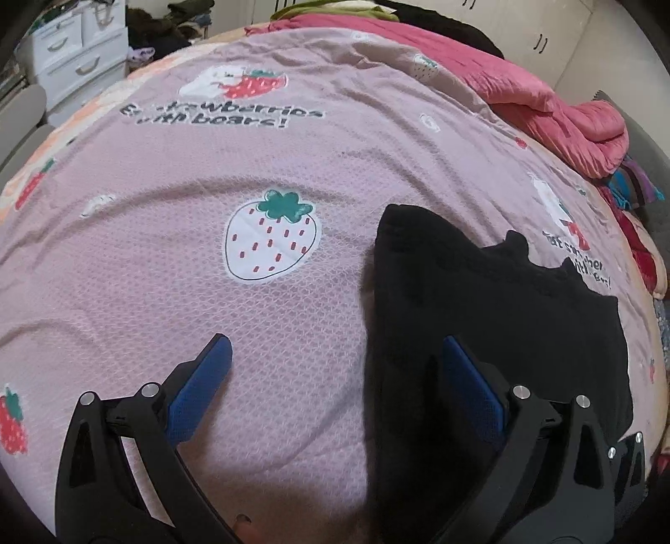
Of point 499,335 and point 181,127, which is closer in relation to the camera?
point 499,335

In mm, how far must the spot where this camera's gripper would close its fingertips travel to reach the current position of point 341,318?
13

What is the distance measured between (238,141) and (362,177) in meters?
0.116

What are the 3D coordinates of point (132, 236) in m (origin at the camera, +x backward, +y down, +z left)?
(-0.133, -0.020, 0.135)

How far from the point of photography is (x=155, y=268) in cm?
12.9

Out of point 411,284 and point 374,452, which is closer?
point 374,452

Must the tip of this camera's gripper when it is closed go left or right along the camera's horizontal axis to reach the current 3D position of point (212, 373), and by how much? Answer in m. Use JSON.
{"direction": "left", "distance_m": 0.051}

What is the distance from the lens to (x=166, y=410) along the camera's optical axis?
0.058m

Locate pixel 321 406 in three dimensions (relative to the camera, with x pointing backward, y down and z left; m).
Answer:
(-0.114, 0.069, 0.006)

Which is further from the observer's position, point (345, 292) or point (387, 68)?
point (387, 68)

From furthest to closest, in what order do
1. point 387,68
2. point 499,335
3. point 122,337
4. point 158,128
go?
point 387,68, point 158,128, point 499,335, point 122,337

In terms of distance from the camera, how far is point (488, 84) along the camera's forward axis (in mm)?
453

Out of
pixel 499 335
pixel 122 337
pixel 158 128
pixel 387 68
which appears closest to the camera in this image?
pixel 122 337

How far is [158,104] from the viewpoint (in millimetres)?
219

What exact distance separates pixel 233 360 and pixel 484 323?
15.4 centimetres

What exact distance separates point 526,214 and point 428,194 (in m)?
0.182

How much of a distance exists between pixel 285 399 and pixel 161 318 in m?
0.080

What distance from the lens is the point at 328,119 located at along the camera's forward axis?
24.6 cm

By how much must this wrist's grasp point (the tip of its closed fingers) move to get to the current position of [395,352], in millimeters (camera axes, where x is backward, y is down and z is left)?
(3, 10, -32)

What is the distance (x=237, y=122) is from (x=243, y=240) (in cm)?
15.0

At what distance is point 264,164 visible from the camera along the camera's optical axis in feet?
0.625

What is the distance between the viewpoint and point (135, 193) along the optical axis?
0.146 metres

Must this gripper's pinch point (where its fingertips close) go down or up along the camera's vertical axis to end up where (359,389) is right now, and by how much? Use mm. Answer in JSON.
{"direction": "down", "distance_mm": 29}

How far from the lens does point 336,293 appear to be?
14.8 cm

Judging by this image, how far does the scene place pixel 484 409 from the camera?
0.068 m

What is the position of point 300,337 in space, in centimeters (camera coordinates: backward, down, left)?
(-13.1, 3.7, 1.8)

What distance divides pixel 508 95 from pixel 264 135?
0.713 metres
